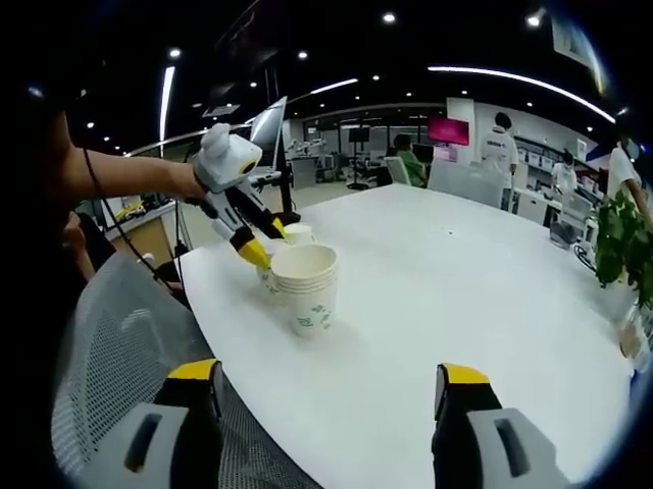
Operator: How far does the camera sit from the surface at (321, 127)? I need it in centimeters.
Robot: 475.8
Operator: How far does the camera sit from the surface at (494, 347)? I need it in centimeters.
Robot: 20.9
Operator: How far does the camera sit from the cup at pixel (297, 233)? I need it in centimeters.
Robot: 35.6
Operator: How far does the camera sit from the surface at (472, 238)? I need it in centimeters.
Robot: 50.7
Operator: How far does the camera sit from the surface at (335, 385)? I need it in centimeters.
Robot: 20.4
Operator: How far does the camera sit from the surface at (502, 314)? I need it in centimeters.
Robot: 25.8
